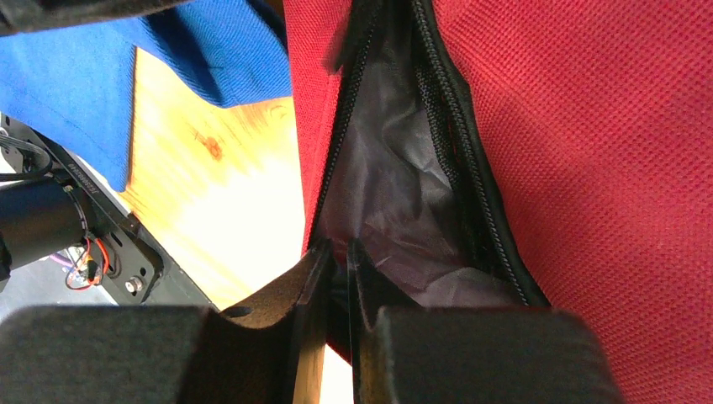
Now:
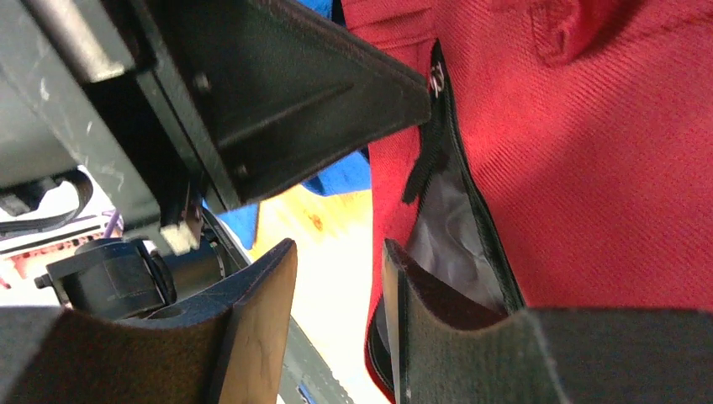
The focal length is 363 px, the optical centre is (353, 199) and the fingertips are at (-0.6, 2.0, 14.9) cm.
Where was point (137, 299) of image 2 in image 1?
out of view
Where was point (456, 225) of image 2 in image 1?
[397, 134]
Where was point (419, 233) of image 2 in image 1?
[352, 147]
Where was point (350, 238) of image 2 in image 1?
[265, 176]
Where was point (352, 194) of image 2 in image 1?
[261, 105]
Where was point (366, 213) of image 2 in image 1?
[284, 138]
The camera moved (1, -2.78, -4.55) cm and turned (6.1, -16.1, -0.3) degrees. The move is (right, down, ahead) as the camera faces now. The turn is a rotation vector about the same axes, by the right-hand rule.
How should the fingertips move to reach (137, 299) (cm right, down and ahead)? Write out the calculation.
In image 1: out of view, so can't triangulate
Depth by eye ≈ 31.0 cm
Right of the camera ≈ -18.7 cm
Down from the camera ≈ 8.6 cm
Offset = (right, down, depth) - fingertips = (-18.7, 8.6, 31.0) - (-0.6, 2.0, 14.9) = (-18.1, 6.6, 16.1) cm
Would the fingertips close on that exact spot? no
